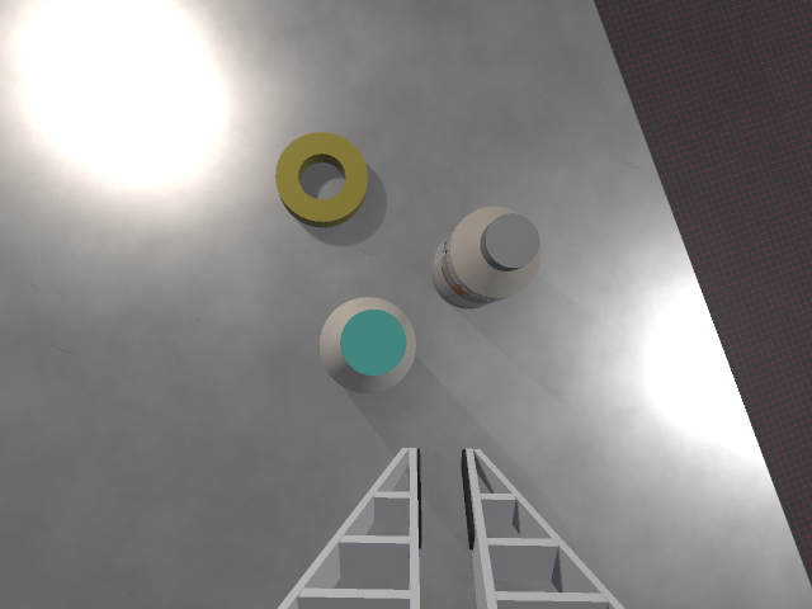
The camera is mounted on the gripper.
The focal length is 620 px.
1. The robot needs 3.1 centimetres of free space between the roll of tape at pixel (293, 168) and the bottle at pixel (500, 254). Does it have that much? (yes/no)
Yes.
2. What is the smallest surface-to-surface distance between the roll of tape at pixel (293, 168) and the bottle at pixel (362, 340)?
6.3 centimetres.
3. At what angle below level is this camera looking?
82 deg.
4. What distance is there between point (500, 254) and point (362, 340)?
9.8 centimetres.
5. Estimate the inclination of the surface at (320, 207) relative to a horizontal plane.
0 deg.
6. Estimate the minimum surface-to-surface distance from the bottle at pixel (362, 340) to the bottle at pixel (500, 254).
4.3 centimetres.
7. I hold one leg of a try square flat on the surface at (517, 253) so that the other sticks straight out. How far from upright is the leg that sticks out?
0 deg.
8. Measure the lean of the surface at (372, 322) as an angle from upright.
90 deg.
